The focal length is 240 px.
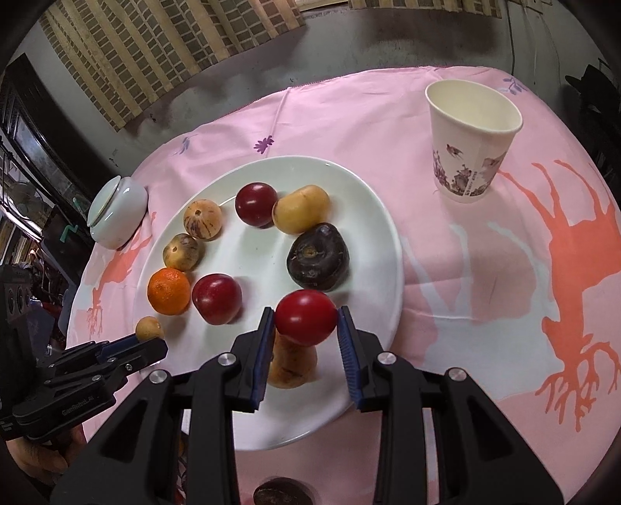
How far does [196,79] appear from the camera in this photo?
2.192 feet

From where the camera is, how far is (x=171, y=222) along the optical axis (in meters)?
0.245

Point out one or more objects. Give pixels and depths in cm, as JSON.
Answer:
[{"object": "cup", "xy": [472, 140], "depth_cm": 10.8}, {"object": "speckled fruit", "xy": [289, 367], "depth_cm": 12.3}, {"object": "dark fruit", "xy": [318, 256], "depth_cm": 16.1}, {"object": "red fruit", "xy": [306, 317], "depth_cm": 11.6}]

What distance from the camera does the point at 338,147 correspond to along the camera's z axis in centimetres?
24.3

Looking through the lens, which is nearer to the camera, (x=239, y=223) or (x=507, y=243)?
(x=507, y=243)

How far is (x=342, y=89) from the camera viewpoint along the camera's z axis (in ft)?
0.980

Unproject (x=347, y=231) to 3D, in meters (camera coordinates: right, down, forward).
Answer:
(0.031, -0.018, 0.185)

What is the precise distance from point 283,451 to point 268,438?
3.7 centimetres

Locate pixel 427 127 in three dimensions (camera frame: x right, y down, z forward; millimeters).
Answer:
(131, -138, 212)

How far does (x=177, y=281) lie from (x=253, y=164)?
14.3cm

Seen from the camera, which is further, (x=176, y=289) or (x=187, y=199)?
(x=187, y=199)

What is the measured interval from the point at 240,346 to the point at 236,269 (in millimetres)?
135

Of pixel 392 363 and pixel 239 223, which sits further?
pixel 239 223

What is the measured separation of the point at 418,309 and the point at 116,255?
478mm

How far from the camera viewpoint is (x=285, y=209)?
17.1 cm

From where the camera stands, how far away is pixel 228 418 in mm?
53

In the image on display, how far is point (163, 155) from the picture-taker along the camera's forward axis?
43.2cm

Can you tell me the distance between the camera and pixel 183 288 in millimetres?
202
